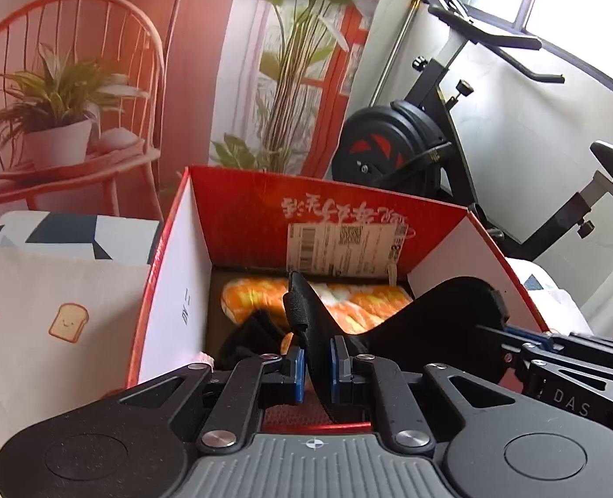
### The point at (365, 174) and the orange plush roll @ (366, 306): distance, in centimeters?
80.8

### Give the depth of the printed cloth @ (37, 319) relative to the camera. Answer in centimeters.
23.6

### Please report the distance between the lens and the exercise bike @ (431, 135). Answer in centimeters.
85.8

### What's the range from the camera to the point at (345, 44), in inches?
25.6

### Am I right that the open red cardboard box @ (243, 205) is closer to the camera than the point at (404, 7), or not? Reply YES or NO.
YES.

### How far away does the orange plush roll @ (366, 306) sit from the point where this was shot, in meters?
0.309

